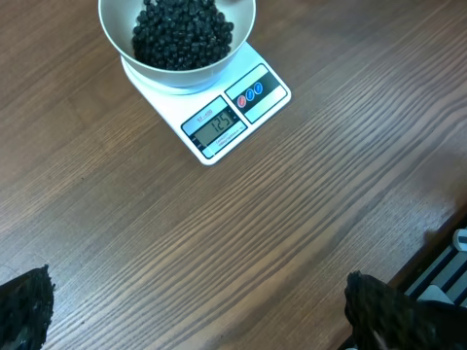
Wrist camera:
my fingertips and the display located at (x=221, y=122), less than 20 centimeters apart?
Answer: no
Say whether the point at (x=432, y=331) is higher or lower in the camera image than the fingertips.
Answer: lower
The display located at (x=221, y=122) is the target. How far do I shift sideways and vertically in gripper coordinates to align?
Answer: right by 1.8 centimeters / down by 4.2 centimeters
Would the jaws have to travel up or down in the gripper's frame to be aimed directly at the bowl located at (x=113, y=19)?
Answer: up
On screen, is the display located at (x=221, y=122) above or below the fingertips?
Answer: above
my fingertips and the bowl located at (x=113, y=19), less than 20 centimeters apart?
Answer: no
